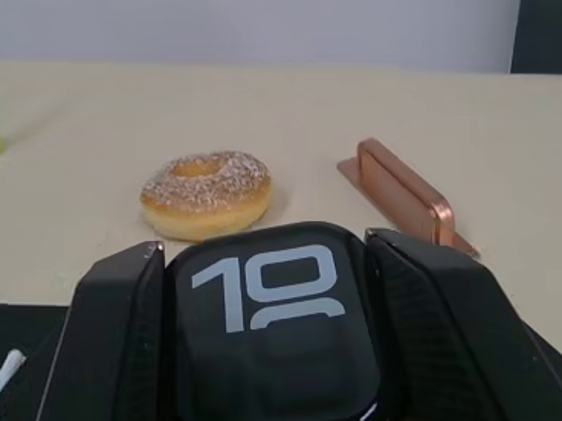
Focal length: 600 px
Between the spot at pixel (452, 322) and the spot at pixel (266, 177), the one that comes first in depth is the spot at pixel (452, 322).
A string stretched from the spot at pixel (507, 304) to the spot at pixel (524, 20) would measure 72.0 centimetres.
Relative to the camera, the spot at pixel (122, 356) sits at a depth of 6.4 centimetres.
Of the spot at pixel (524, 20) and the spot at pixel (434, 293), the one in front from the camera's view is the spot at pixel (434, 293).
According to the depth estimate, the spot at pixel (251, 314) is 8.7 centimetres from the camera.
